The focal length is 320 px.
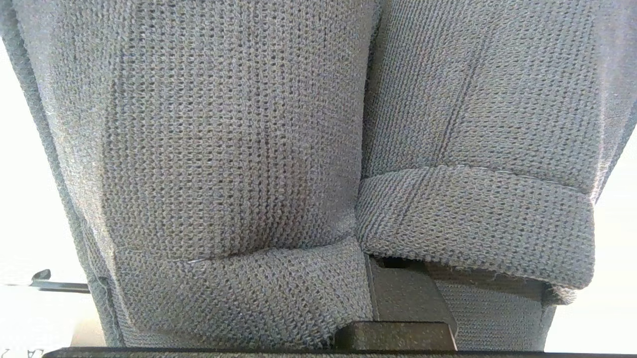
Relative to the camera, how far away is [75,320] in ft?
1.268

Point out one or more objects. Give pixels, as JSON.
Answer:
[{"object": "slippers", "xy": [299, 149]}]
